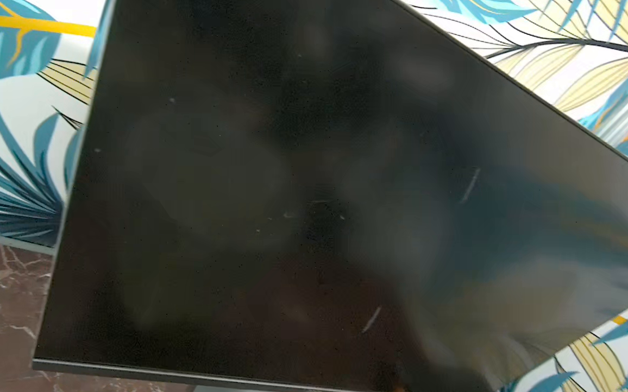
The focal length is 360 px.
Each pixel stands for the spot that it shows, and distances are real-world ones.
The distance of pixel 239,169 from pixel 544,183 is about 23.8 centimetres.
Measured point to point, pixel 515,149 and pixel 104,10 are 48.9 centimetres apart.
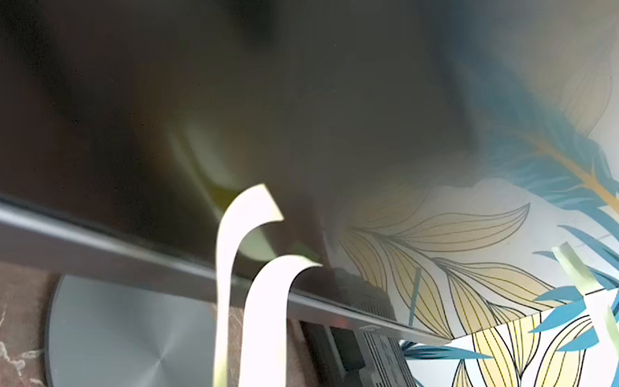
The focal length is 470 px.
The distance of pixel 86,208 from pixel 319,314 is about 15.2 centimetres.
Measured point to point, pixel 42,240 and pixel 301,228 are 6.3 centimetres apart.
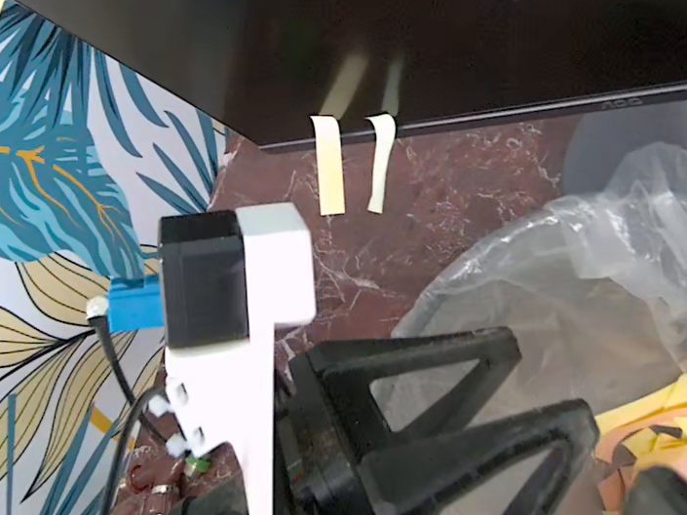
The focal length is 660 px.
The distance of pixel 256,335 from pixel 267,404 is about 2.1 centimetres.
Measured point to point, pixel 515,301 and pixel 265,60 are 21.6 centimetres apart.
